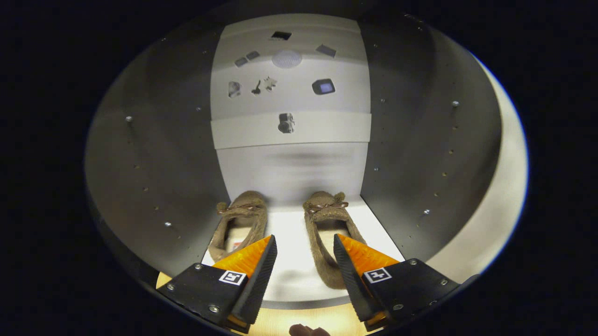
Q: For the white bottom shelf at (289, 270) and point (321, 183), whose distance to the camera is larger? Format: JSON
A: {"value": "point (321, 183)"}
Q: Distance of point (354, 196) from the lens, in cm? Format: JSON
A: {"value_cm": 37}
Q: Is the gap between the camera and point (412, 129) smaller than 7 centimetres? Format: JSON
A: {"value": false}
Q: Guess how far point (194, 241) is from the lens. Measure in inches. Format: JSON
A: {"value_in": 7}
